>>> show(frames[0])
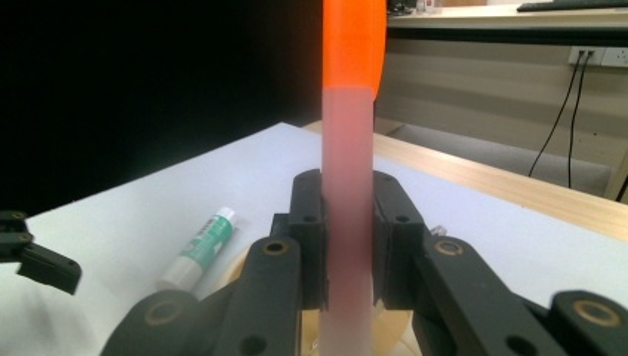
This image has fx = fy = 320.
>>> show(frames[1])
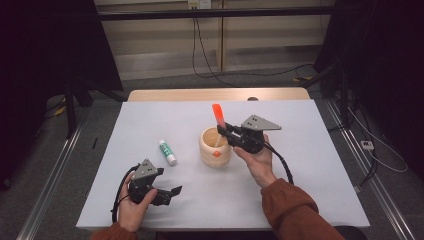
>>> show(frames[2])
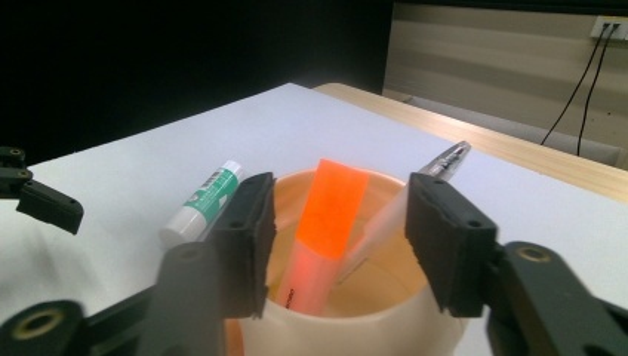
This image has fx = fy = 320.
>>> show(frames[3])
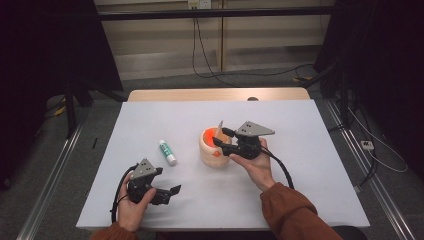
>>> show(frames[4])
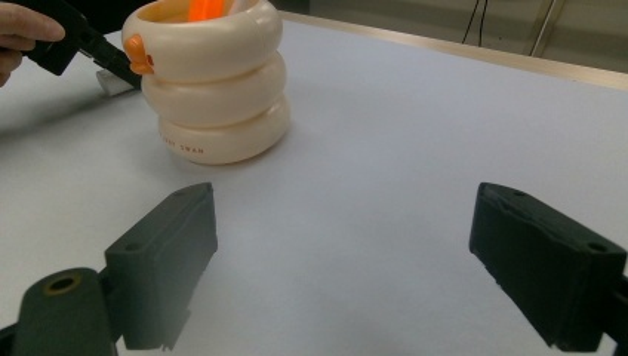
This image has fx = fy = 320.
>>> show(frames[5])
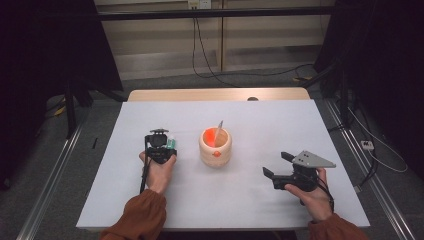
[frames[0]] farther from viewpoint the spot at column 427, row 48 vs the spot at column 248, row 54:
the spot at column 427, row 48
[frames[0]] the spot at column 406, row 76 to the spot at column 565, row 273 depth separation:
1.290 meters
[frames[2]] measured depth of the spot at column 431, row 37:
1.415 meters
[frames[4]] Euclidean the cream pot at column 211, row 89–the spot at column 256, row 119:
0.038 meters
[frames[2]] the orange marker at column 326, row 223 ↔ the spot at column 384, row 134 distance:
0.269 meters
